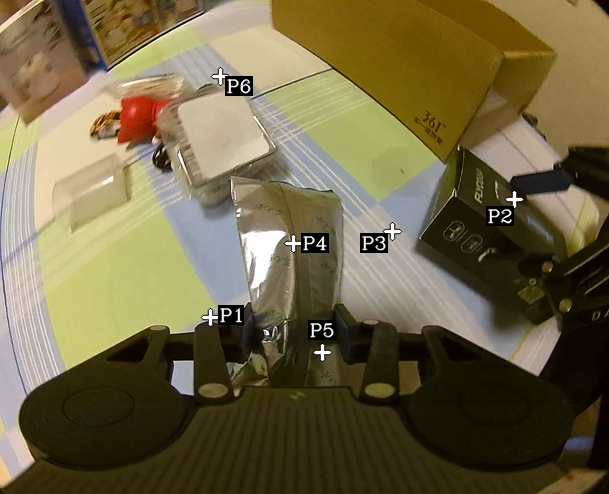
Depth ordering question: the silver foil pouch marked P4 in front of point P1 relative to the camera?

Yes.

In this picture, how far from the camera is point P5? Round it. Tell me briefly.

Roughly 12 centimeters.

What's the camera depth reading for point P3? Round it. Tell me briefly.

Roughly 21 centimeters from the viewpoint.

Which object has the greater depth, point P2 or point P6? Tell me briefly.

Looks like point P6.

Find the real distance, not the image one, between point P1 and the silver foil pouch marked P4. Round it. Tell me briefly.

Estimated: 9 centimeters.

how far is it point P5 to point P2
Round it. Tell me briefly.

Somewhere around 17 centimeters.

